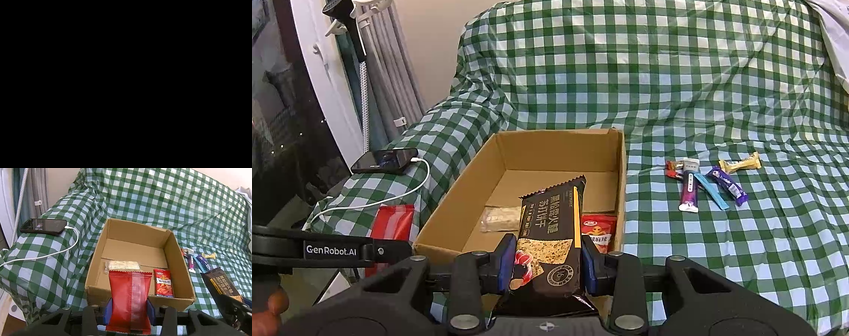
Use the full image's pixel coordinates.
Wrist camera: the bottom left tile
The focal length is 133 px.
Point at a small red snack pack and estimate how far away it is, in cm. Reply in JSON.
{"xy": [163, 283], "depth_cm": 43.2}
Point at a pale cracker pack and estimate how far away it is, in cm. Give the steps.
Location: (123, 265)
Edge pixels: (105, 267), (140, 265)
Size in the image = sqrt((140 - 105)^2 + (267 - 265)^2) = 35 px
Real size: about 11.7 cm
Depth = focal length * real size / size in the image = 133 * 11.7 / 35 = 44.5 cm
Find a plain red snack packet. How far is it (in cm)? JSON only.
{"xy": [129, 291], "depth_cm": 14.6}
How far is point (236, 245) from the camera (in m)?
0.781
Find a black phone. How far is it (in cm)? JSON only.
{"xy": [43, 226], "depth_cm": 32.4}
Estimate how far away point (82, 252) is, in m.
0.510
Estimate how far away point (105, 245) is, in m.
0.520
